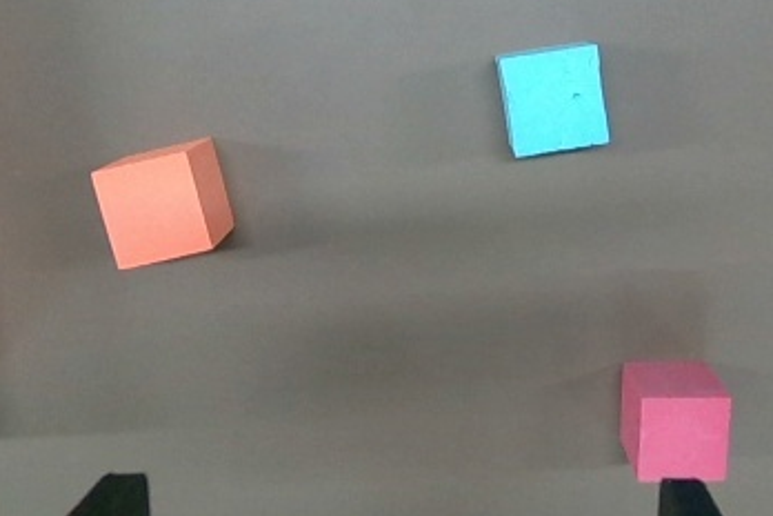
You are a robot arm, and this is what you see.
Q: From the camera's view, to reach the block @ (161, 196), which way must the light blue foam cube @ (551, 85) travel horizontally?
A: left
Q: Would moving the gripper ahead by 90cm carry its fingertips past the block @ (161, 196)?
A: yes
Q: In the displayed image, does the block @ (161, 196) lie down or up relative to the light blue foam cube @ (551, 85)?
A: down
